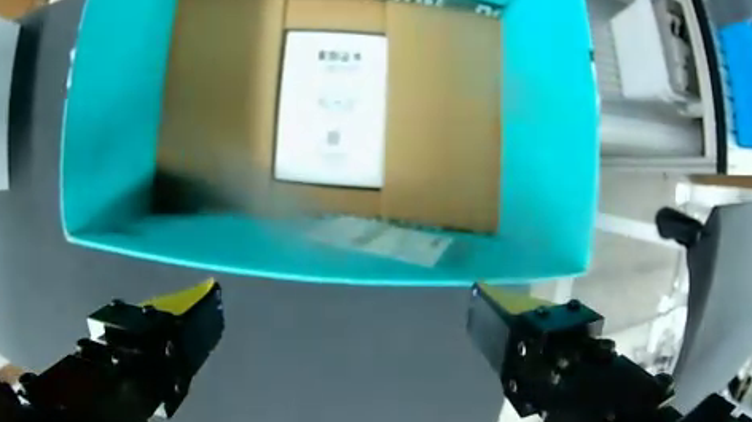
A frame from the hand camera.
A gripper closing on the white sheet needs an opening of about 11 cm.
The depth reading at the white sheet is 34 cm.
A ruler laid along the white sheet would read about 16 cm.
